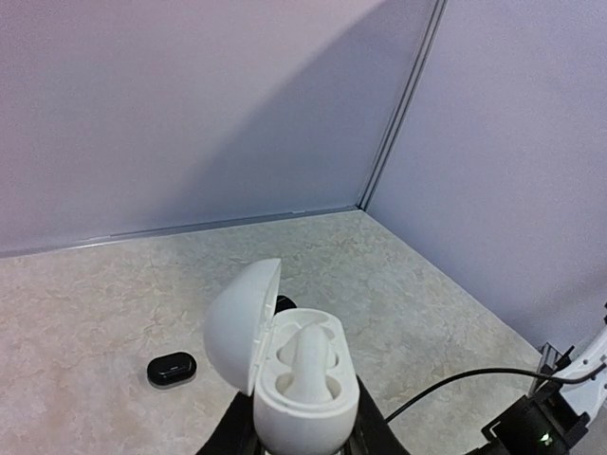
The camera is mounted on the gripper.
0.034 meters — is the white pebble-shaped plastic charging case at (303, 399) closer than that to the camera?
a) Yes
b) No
b)
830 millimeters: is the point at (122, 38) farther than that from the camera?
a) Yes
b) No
b)
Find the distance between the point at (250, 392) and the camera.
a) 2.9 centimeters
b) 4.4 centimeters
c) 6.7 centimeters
c)
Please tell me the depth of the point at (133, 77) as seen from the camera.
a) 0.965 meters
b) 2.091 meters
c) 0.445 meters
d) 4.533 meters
c)
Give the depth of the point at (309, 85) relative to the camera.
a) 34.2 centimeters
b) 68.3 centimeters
b)
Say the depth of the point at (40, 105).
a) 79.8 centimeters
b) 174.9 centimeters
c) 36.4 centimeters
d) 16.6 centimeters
c)
